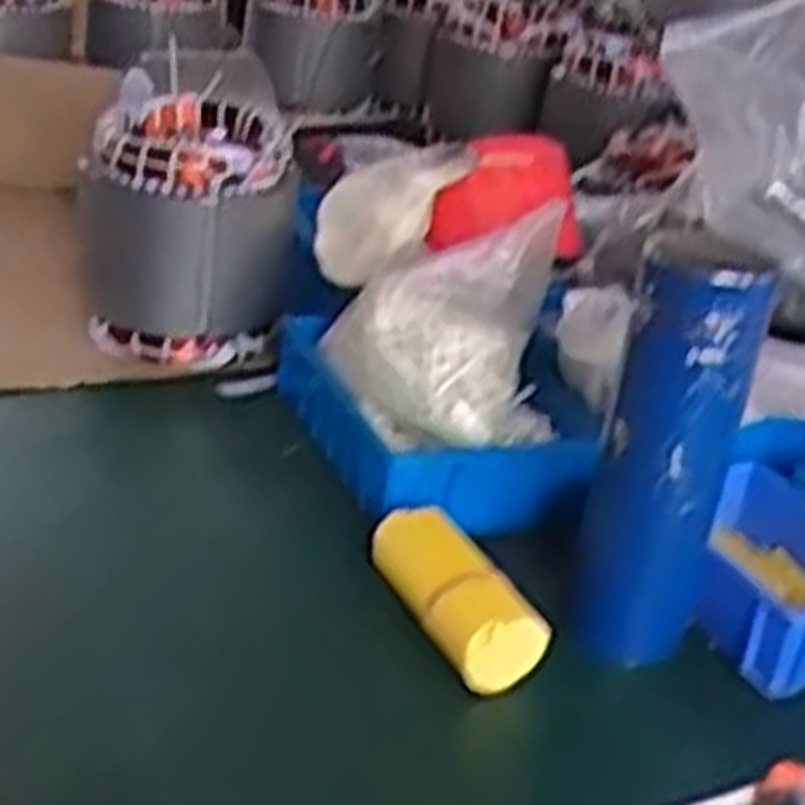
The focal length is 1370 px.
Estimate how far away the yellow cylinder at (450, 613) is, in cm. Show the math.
Endpoints: (391, 511), (524, 679)
Physical span ≈ 11.3 cm
Apparent span = √((524 − 391)² + (679 − 511)²) = 214 px
Distance = focal length × physical span / apparent span = 1370 × 11.3 / 214 = 72.3 cm
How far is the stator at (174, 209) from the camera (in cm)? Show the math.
Endpoints: (187, 52), (187, 365)
Physical span ≈ 23.1 cm
Apparent span = 365 − 52 = 313 px
Distance = focal length × physical span / apparent span = 1370 × 23.1 / 313 = 101.1 cm
